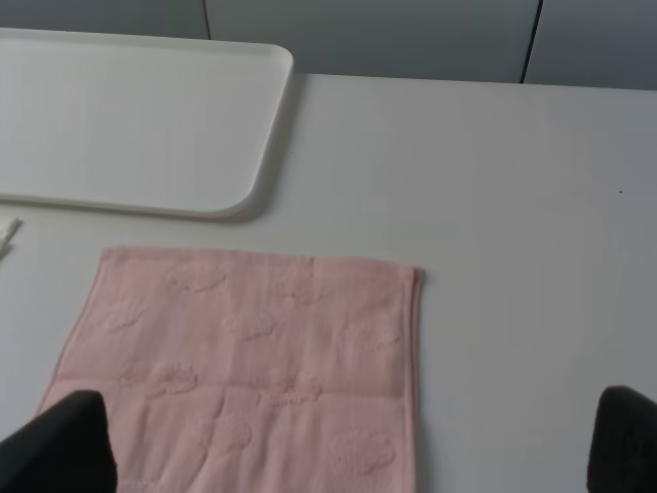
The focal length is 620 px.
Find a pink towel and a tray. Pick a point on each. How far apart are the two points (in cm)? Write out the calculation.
Pink towel: pixel (246, 359), depth ~ 41.1 cm
Tray: pixel (122, 122), depth ~ 57.8 cm
Gap in the image plane ~ 23.5 cm
Depth gap = 57.8 - 41.1 = 16.7 cm
Straight-line distance = sqrt(gap in the image plane**2 + depth gap**2) = sqrt(23.5**2 + 16.7**2) = 28.8 cm
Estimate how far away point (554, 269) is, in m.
0.46
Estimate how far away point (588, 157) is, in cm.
54.0
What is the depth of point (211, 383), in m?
0.40
